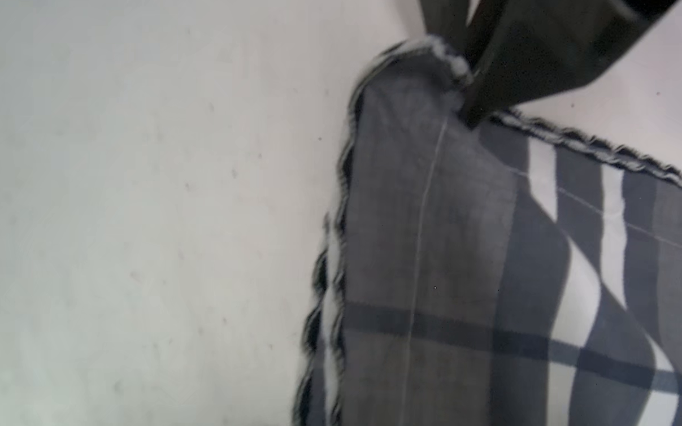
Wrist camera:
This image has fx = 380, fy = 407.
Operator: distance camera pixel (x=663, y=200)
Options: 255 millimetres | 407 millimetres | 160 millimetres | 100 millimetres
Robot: 160 millimetres
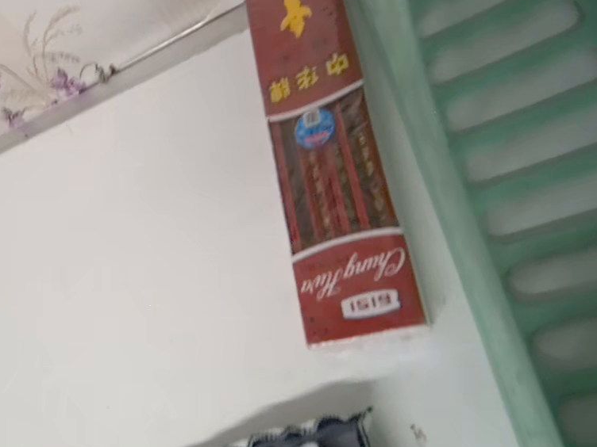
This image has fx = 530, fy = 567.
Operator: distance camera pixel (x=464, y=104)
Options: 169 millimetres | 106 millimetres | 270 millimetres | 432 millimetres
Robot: 270 millimetres
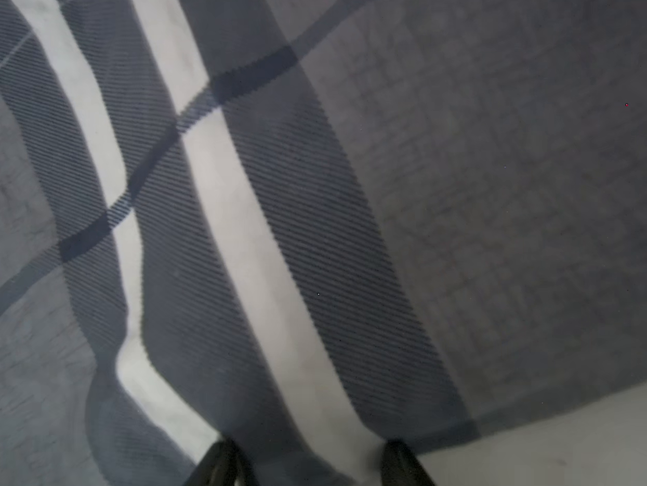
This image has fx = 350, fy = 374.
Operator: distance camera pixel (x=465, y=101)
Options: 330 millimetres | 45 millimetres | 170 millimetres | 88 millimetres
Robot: 88 millimetres
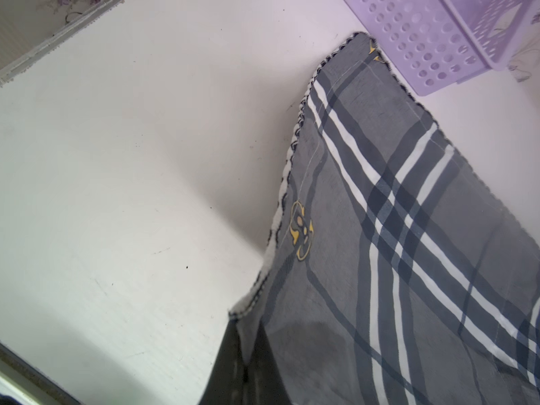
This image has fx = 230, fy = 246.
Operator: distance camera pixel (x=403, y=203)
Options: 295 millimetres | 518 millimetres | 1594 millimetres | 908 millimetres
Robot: 295 millimetres
